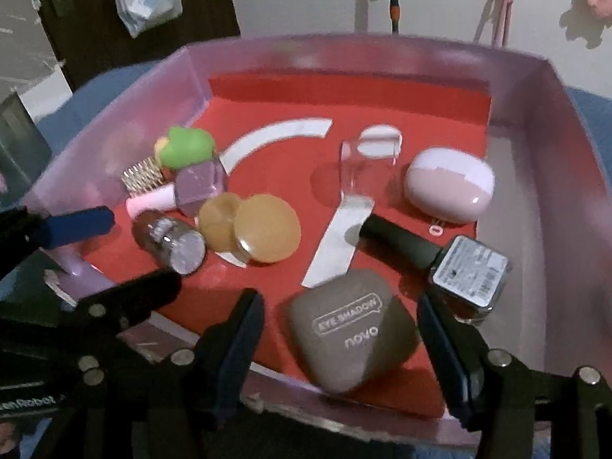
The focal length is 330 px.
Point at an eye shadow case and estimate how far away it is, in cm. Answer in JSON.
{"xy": [352, 329], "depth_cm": 12.8}
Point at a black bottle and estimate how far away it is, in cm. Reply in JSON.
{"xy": [440, 257], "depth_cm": 14.3}
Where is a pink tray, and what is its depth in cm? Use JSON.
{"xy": [578, 172], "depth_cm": 13.0}
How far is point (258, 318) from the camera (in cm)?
10.8
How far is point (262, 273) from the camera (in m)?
0.174
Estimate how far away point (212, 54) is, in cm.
25.9
